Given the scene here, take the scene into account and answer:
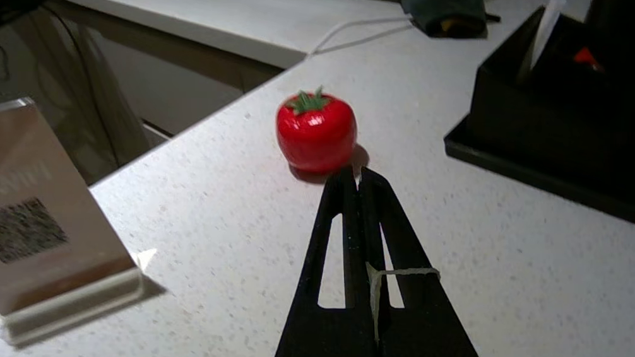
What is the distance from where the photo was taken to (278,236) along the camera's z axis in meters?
0.34

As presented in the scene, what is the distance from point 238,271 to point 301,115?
14.7cm

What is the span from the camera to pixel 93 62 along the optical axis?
1263 mm

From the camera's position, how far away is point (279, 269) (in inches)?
12.46

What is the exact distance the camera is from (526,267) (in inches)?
11.65

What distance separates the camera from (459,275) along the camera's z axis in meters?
0.30

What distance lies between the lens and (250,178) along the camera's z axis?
404mm

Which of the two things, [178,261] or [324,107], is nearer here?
[178,261]

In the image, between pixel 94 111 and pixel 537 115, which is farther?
pixel 94 111

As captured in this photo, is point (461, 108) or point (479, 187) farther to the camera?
point (461, 108)

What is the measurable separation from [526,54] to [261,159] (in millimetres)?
290

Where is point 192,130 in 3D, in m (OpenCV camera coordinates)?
(-0.145, -0.055, 0.480)

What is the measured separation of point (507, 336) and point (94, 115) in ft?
5.42

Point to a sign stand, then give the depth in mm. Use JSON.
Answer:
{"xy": [11, 222], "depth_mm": 260}

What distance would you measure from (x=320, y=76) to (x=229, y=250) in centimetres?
30.2

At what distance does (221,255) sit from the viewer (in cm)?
33.2

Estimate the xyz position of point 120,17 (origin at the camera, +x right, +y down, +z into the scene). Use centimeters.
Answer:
(-44.1, -36.0, 94.0)

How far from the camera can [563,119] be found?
31.8 centimetres
